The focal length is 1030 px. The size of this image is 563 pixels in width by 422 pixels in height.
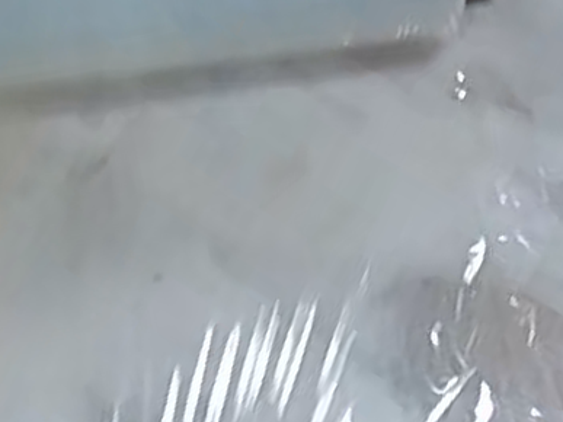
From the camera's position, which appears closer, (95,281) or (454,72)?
(95,281)

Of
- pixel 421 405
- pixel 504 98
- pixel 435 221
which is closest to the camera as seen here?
pixel 421 405

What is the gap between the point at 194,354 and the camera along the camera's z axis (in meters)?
0.66

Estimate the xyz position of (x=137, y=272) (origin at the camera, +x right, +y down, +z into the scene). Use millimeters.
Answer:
(-98, 42, 702)

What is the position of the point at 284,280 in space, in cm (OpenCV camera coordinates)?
(0.2, 4.6, 69.3)

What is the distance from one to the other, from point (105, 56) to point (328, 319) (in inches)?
10.57

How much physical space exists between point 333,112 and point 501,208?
0.15 m

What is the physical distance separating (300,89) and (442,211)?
0.15 m

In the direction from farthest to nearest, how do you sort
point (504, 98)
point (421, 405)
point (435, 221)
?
1. point (504, 98)
2. point (435, 221)
3. point (421, 405)

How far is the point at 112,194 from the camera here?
2.436ft

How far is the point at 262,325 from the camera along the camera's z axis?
0.67 m

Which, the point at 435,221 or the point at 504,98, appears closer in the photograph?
the point at 435,221

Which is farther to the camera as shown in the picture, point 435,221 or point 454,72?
point 454,72

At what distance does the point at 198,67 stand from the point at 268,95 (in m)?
0.06

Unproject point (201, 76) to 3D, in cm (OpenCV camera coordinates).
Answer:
(-6.2, -10.5, 79.9)

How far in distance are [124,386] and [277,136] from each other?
0.23 metres

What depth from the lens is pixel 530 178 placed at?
0.75 meters

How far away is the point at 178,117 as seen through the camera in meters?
0.78

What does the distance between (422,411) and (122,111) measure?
0.32 meters

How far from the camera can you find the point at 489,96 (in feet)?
2.61

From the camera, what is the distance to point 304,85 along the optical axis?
801 millimetres

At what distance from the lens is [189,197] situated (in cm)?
74.1

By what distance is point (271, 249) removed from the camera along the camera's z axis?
2.324 feet
